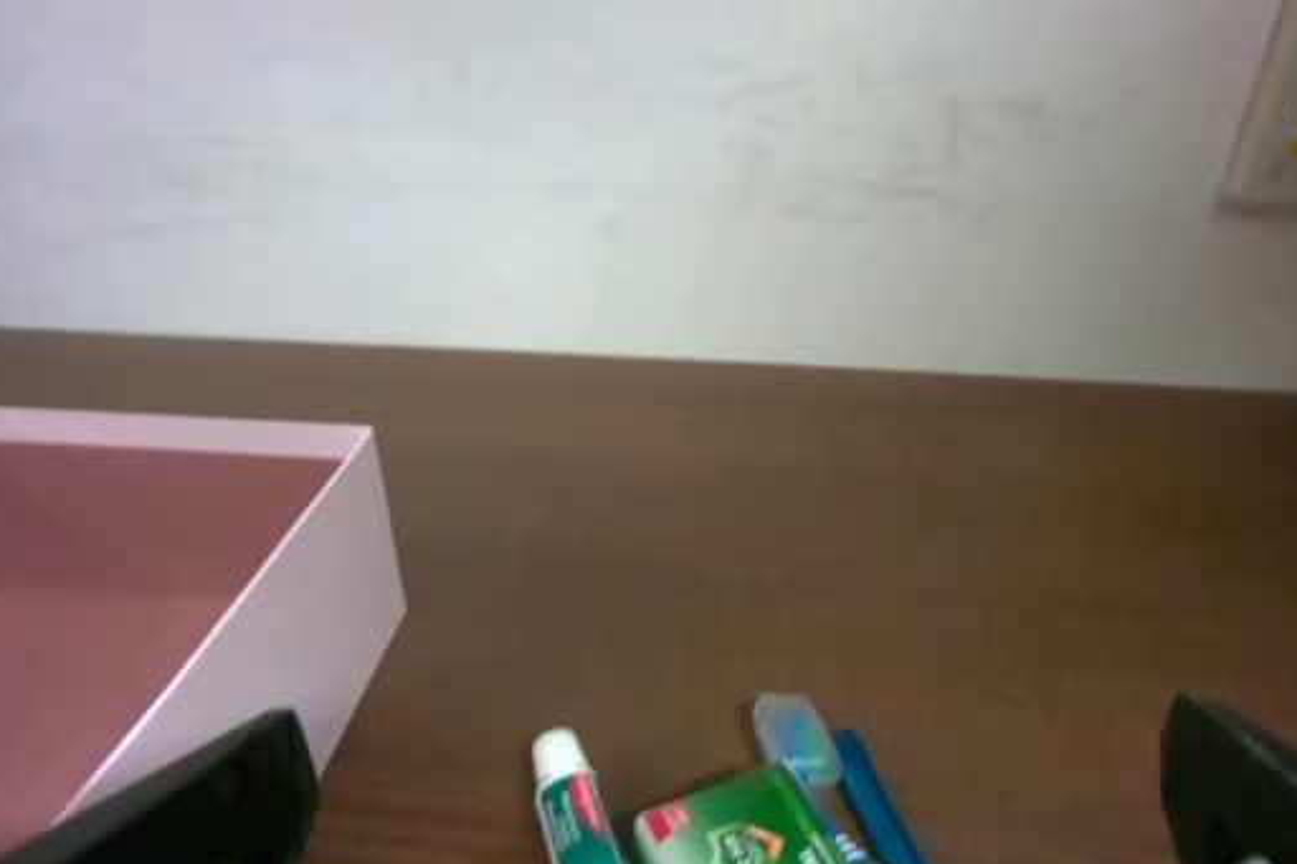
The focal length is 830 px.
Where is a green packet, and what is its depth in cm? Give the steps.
Location: (733, 844)
Opposite edges: (637, 838), (829, 838)
Span in pixels = 829 - 637 = 192 px
Actual span: about 5.8 cm
Distance = focal length * actual span / span in pixels = 830 * 5.8 / 192 = 25.1 cm
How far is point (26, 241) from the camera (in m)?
0.602
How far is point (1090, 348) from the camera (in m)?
0.621
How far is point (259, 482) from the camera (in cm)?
34.1
